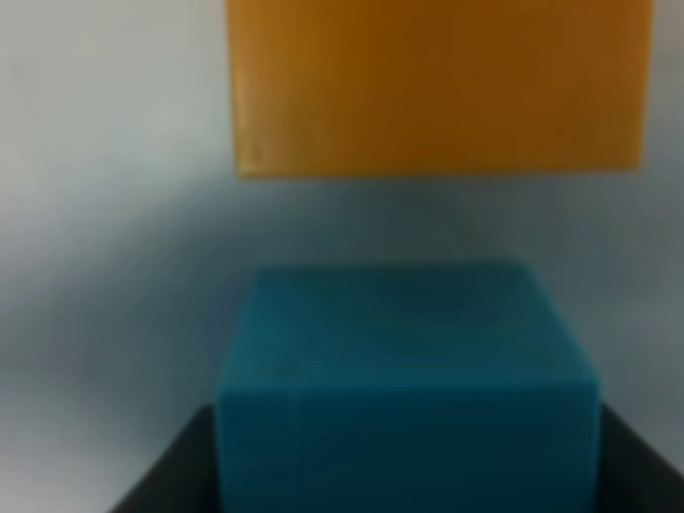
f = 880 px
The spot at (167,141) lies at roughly 0.143 metres from the camera.
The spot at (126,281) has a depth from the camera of 0.149 metres.
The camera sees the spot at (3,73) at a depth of 0.141 metres.
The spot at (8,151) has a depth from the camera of 0.144 metres.
